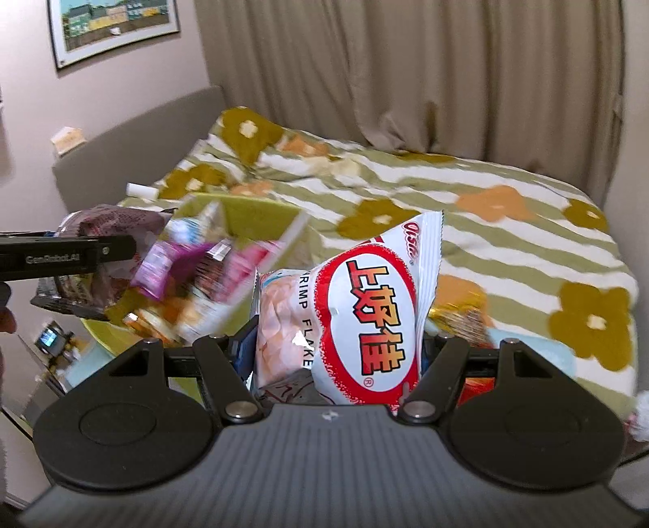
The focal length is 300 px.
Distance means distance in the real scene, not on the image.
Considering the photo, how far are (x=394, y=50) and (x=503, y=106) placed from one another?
527 mm

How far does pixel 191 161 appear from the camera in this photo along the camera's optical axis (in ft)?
4.050

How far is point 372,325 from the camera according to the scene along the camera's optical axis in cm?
10.7

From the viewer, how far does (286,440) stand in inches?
1.89

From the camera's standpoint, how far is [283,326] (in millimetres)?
114

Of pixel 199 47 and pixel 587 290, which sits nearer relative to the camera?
pixel 587 290

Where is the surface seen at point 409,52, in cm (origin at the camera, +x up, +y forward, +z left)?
(83.6, 102.1, -33.4)

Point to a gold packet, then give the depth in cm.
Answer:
(463, 312), 32.2 cm

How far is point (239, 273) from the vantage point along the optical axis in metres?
0.368

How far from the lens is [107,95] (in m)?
0.969

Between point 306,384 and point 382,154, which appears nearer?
point 306,384

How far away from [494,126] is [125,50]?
1.785 meters

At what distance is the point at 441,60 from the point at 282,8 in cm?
80.9

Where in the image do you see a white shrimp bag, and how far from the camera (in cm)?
(356, 317), 10.8 cm

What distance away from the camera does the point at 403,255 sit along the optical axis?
0.122 metres

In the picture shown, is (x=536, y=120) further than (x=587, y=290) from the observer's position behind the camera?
Yes

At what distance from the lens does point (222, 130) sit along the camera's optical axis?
1228 mm

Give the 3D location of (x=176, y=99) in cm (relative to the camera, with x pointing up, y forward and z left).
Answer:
(78.7, 125.9, 78.0)

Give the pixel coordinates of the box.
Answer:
(260, 213)

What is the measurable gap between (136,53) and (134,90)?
207mm
